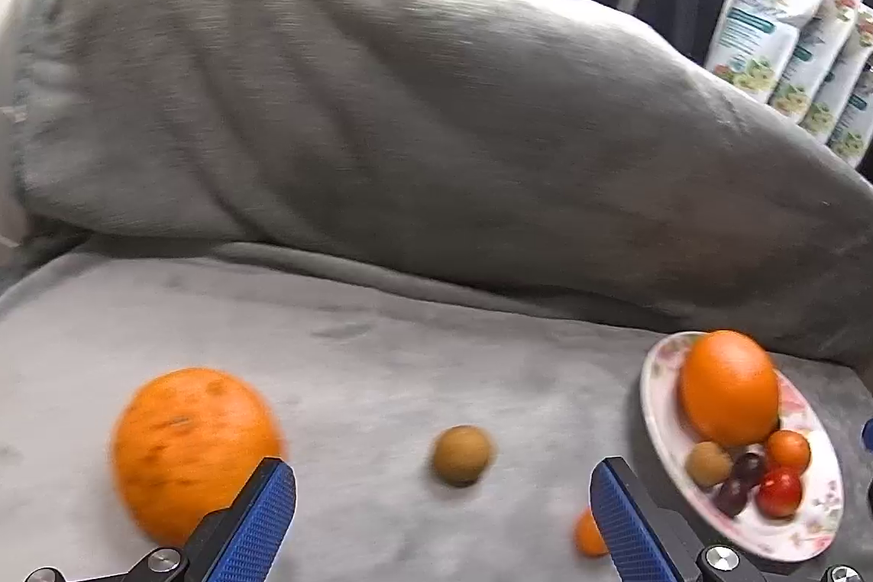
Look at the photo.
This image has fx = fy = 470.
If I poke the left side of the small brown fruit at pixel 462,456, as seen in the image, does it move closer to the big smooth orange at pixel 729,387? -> Yes
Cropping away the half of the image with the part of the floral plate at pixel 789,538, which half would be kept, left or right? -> Left
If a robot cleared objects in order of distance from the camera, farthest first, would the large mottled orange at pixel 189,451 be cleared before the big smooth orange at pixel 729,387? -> No
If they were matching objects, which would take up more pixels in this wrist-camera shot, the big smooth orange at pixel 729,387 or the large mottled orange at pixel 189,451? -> The large mottled orange
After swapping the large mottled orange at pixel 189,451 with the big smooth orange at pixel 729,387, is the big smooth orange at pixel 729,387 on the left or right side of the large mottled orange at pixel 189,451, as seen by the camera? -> Left
